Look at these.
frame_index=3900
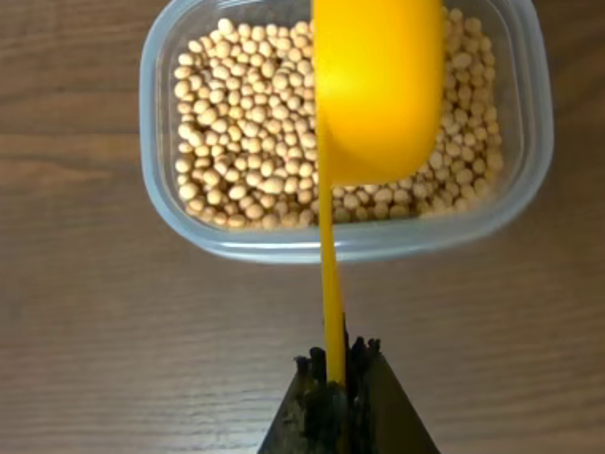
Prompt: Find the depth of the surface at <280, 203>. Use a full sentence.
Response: The surface at <280, 203> sits 21.8 centimeters from the camera.

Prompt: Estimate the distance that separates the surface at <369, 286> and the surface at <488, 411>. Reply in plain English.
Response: Straight-line distance, the surface at <369, 286> to the surface at <488, 411>: 8.3 centimeters.

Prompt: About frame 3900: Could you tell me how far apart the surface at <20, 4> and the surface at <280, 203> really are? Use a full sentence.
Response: The estimated distance from the surface at <280, 203> to the surface at <20, 4> is 21.9 centimeters.

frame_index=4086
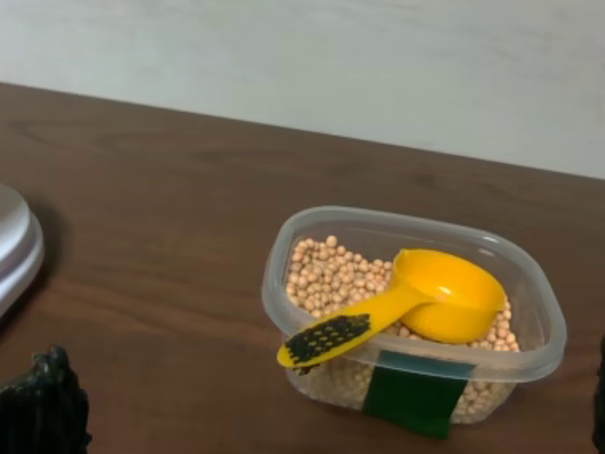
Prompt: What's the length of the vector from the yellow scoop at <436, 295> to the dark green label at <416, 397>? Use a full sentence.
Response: Measured point to point, the yellow scoop at <436, 295> and the dark green label at <416, 397> are 5.5 centimeters apart.

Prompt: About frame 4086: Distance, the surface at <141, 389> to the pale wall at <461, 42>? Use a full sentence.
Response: Taking depth into account, the surface at <141, 389> and the pale wall at <461, 42> are 47.5 centimeters apart.

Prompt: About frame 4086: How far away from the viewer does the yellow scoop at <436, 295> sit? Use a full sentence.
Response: Looking through the camera, the yellow scoop at <436, 295> is about 28.3 centimeters away.

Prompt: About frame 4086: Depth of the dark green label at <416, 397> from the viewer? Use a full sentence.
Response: Relative to the camera, the dark green label at <416, 397> sits at a depth of 26.8 centimeters.

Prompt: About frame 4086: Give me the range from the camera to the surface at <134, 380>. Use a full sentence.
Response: Along the camera's viewing axis, the surface at <134, 380> is 29.3 centimeters out.

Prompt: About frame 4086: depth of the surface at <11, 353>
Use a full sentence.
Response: The depth of the surface at <11, 353> is 30.1 centimeters.

